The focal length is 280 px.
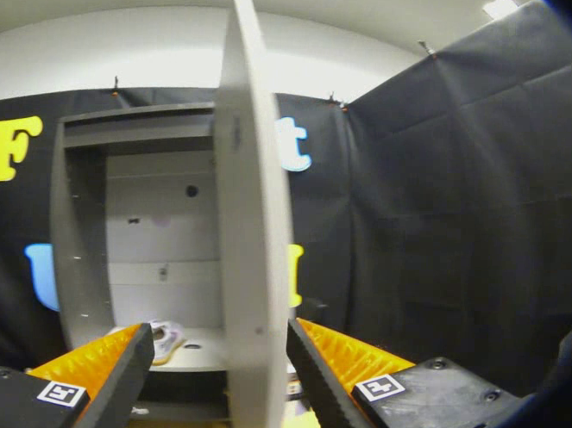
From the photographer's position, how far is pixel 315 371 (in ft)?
0.329

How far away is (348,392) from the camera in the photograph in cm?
7.8

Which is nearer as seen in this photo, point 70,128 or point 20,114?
point 70,128

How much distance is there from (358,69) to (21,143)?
5.259 feet

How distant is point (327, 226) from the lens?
1.077 m

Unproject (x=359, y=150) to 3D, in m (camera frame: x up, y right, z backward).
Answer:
(0.286, 0.305, -1.093)

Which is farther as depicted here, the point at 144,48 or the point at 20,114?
the point at 144,48

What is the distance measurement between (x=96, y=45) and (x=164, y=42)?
322 millimetres

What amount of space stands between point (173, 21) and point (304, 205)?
3.819ft

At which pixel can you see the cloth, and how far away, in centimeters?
[167, 342], 55.9 centimeters

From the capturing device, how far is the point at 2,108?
1.947ft

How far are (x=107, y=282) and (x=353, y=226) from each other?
2.974 ft

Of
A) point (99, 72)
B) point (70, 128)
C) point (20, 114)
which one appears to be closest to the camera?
point (70, 128)

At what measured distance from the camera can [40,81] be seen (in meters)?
0.705

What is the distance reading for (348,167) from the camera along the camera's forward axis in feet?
3.695

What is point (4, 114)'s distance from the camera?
601 mm

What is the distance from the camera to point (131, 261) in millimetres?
691

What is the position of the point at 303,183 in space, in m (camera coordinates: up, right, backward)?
(0.128, 0.067, -1.057)
